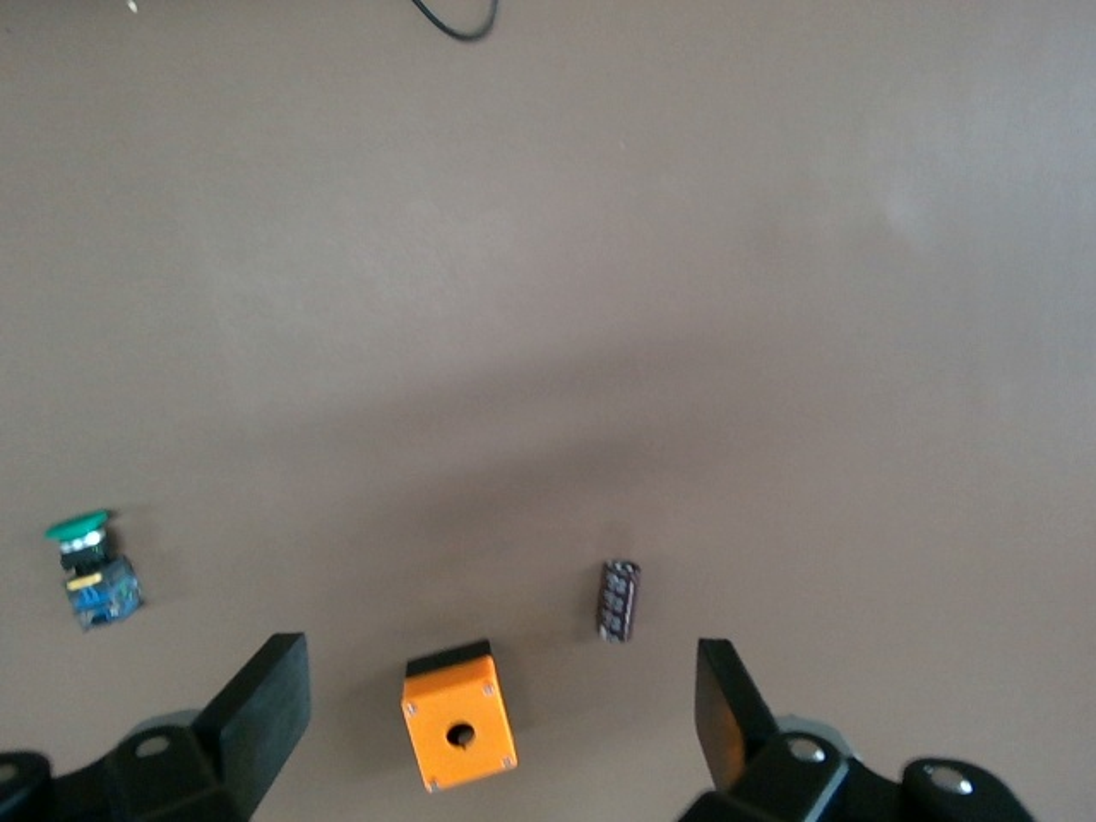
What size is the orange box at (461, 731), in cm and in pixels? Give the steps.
Real size ≈ 9.9 cm
Edge pixels: (439, 652), (474, 779)
Size in pixels = √((474 - 439)² + (779 - 652)²) = 132 px
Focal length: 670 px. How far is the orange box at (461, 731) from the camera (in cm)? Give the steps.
Depth = focal length × real size / size in pixels = 670 × 9.9 / 132 = 50.2 cm
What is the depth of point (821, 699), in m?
0.623
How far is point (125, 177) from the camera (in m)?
0.460
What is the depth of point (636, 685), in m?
0.589
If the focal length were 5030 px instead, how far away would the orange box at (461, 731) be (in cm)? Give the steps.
Depth = focal length × real size / size in pixels = 5030 × 9.9 / 132 = 377.2 cm
